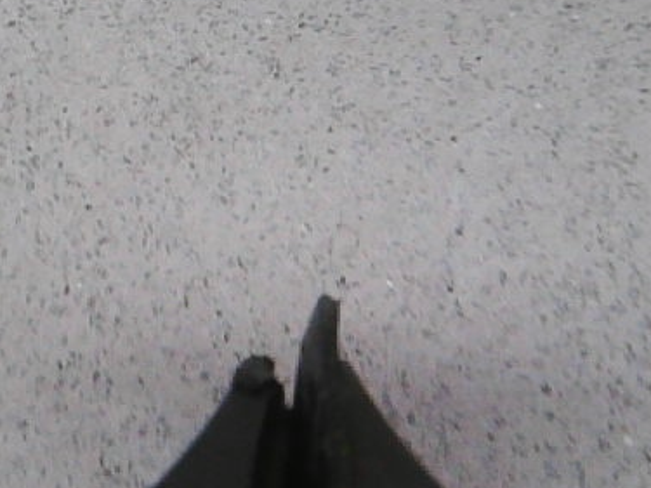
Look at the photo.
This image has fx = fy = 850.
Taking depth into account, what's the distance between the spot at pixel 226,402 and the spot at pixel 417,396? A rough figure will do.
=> Straight line: 151 millimetres.
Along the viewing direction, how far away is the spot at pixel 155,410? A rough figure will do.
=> Looks like 251 millimetres.
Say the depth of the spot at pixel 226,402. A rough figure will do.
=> It's about 108 millimetres away.
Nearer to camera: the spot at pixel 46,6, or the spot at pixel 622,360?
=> The spot at pixel 622,360 is nearer.
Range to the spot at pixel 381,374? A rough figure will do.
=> 254 millimetres or so.
